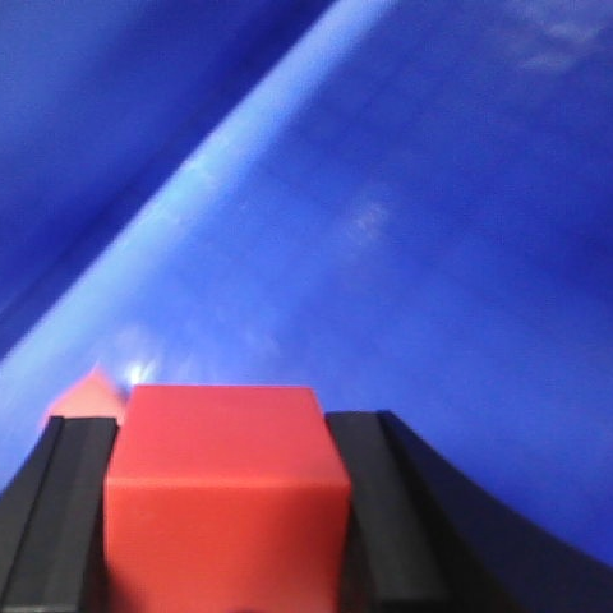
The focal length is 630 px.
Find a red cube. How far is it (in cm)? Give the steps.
Position in the image: (227, 488)
Edges: (105, 499), (349, 499)
Span in pixels = 349 - 105 = 244 px
Physical span ~ 3.3 cm
Depth = focal length * physical span / span in pixels = 630 * 3.3 / 244 = 8.5 cm
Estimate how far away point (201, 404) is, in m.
0.11
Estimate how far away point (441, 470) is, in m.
0.09
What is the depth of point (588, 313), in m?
0.34
